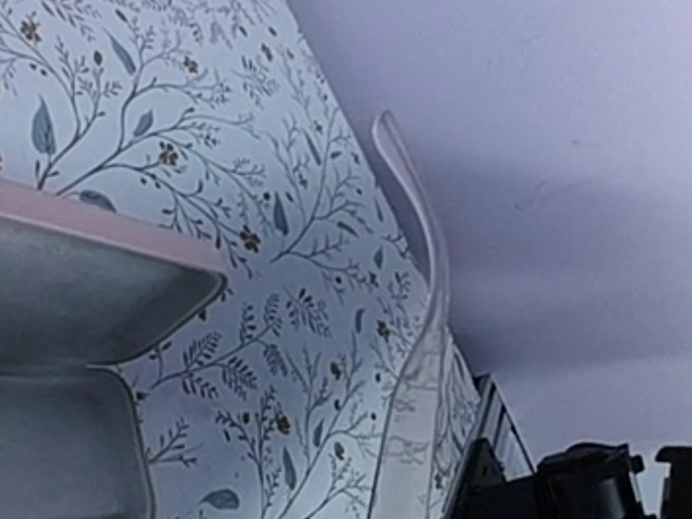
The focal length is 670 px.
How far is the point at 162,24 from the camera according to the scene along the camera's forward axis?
1.364ft

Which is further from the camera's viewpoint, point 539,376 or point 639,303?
point 539,376

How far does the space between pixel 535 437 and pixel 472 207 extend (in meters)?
0.272

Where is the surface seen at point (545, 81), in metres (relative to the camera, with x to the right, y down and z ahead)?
(0.191, -0.174, 0.615)

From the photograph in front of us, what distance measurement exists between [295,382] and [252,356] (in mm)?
39

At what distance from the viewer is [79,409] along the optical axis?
244mm

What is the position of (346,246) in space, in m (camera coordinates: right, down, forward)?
(0.001, -0.010, 0.529)

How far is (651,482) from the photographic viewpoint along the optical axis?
0.450 metres

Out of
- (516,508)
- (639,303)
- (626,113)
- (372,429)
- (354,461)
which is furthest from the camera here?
(639,303)

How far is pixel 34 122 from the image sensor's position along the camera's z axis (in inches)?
11.25

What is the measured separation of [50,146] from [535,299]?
0.520m

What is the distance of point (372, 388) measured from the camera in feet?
1.554

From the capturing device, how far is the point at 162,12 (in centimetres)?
41.9

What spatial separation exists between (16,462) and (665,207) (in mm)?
601

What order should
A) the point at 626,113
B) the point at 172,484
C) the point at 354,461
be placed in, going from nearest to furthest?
the point at 172,484 → the point at 354,461 → the point at 626,113

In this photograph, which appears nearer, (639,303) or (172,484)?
(172,484)

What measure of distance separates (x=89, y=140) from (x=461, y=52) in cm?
42.2

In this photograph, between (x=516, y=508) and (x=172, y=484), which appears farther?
(x=516, y=508)

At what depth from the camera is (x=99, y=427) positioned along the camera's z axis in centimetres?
24.8

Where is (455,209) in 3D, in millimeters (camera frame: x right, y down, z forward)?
(111, -51, 675)

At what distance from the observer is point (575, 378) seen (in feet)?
2.249

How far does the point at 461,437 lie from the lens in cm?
58.4

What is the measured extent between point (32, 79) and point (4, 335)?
0.485 feet
